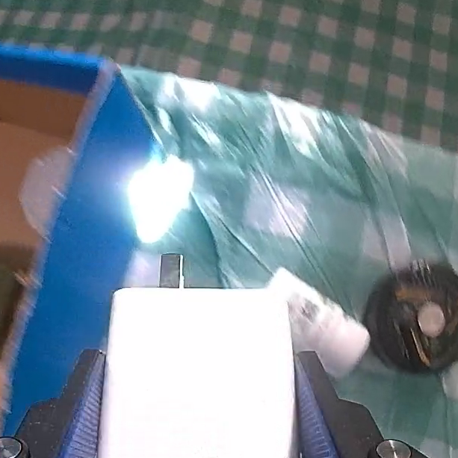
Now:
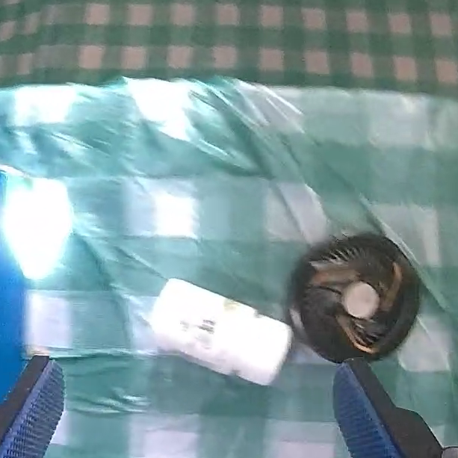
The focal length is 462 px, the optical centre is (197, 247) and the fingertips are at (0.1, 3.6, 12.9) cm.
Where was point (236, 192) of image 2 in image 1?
[342, 210]
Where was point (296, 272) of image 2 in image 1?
[378, 288]
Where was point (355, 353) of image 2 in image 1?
[415, 366]
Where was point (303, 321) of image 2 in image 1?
[379, 329]
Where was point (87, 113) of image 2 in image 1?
[227, 111]
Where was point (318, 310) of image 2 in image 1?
[395, 321]
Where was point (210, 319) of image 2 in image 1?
[311, 306]
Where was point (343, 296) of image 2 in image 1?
[418, 313]
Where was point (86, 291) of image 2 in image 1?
[193, 263]
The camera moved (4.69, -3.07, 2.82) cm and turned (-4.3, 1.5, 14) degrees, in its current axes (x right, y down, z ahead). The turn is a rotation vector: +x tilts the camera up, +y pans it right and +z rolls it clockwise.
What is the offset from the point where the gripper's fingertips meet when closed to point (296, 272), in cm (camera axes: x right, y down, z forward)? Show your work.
Same point in image 1: (378, 288)
Lens distortion: too large to triangulate
Depth ≈ 19.8 cm
Right of the camera = (x − centre x) × depth / focal length = (296 − 197) × 19.8 / 462 = 4.2 cm
Down from the camera = (y − centre y) × depth / focal length = (272 − 247) × 19.8 / 462 = 1.1 cm
Offset = (right, down, depth) − fingertips = (4.2, 1.1, 19.8) − (0.1, 3.6, 12.9) = (4.1, -2.5, 6.9) cm
Would closing now pinch that exact spot? no
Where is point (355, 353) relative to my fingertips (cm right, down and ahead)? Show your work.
Same point in image 1: (415, 366)
Lens distortion: significant, but it mostly cancels in the depth
Corrected for the turn = (415, 366) rotated by (4.3, -1.5, -14) degrees = (416, 276)
Parallax in y = 276 − 353 = -77 px
Pixels from centre = 276 − 247 = 29 px
Depth = (focal length × move down − pixels from centre × move ahead) / parallax = (462 × (-3.07) − 29 × 2.82) / (-77) = (-1418.34 − 81.78) / (-77) = -1500.12 / (-77) = 19.5 cm
Right of the camera ≈ 7.1 cm
Down from the camera ≈ 4.8 cm
Offset = (right, down, depth) − fingertips = (7.1, 4.8, 19.5) − (0.1, 3.6, 12.9) = (7.0, 1.2, 6.6) cm
Would closing now pinch that exact spot? no
